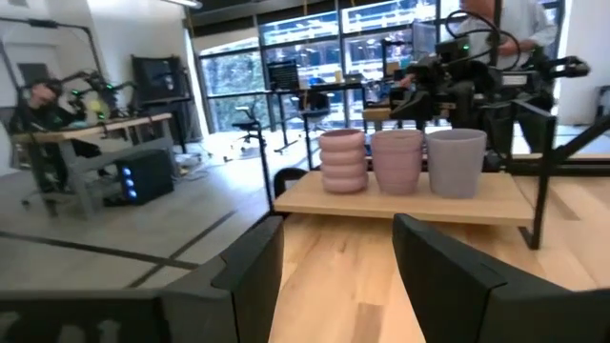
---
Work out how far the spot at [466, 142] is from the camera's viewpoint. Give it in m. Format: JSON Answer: {"answer_m": 0.45}
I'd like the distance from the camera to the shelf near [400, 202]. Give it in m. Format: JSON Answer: {"answer_m": 0.50}
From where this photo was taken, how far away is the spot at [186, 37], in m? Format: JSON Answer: {"answer_m": 4.64}
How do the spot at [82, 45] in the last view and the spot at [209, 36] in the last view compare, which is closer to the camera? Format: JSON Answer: {"answer": "spot at [82, 45] in the last view"}
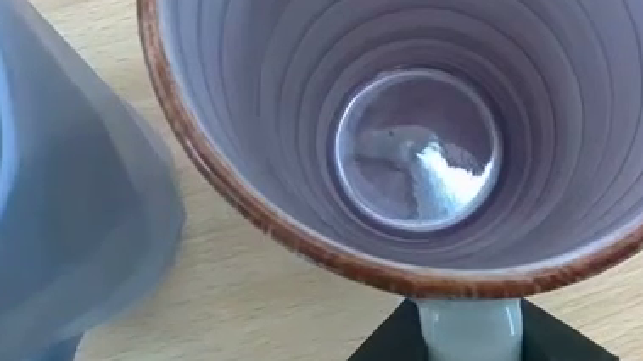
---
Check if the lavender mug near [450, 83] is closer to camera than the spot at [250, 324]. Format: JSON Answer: {"answer": true}
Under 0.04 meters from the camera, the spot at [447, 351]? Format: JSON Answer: {"answer": false}
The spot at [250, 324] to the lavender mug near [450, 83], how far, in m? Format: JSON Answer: {"answer_m": 0.09}
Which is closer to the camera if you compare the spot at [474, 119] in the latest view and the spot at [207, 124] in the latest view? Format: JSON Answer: {"answer": "spot at [207, 124] in the latest view"}
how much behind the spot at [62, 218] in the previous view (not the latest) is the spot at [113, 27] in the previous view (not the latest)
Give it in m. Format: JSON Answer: {"answer_m": 0.94}
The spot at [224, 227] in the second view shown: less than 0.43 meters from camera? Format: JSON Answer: {"answer": true}
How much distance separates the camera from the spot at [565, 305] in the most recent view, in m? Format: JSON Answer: {"answer_m": 0.17}
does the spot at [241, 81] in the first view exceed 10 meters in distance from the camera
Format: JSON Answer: {"answer": false}
